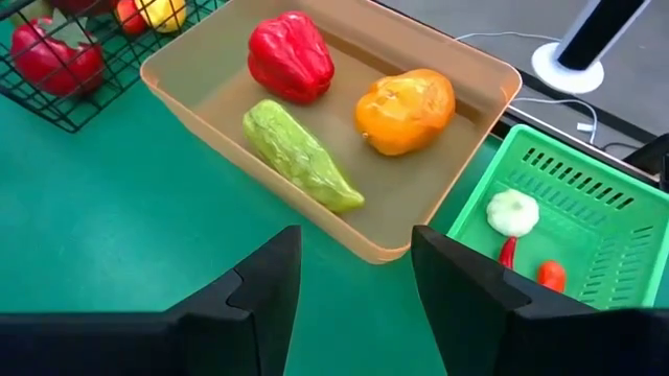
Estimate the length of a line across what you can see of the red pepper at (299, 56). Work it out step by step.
Actual span ≈ 7.3 cm
Endpoints: (252, 75), (326, 46)
Span in pixels = √((326 - 252)² + (75 - 46)²) = 79 px
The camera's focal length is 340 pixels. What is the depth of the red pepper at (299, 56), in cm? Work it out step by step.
Distance from the camera = focal length × actual span / span in pixels = 340 × 7.3 / 79 = 31.4 cm
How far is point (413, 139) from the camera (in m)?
0.267
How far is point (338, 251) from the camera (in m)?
0.266
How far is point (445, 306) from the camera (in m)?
0.086
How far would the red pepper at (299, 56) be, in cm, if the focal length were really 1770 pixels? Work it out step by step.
Distance from the camera = focal length × actual span / span in pixels = 1770 × 7.3 / 79 = 163.6 cm
